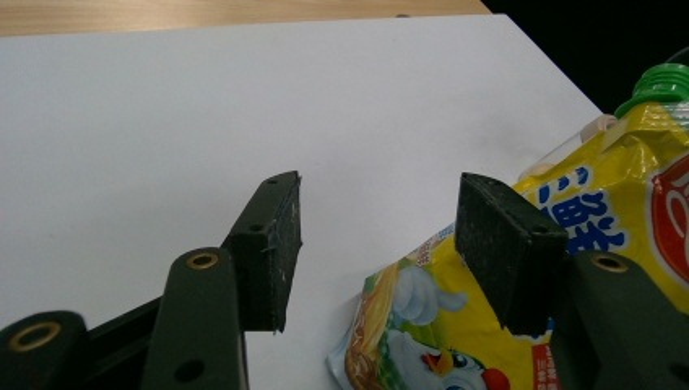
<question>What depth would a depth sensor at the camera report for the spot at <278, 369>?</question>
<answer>19 cm</answer>
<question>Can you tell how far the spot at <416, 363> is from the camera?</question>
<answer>15 cm</answer>
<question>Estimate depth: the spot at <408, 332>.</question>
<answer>16 cm</answer>
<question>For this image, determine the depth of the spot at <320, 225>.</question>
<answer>25 cm</answer>
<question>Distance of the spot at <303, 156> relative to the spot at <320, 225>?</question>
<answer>6 cm</answer>
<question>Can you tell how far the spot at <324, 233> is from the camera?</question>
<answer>25 cm</answer>
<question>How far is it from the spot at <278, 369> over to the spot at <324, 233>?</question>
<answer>9 cm</answer>
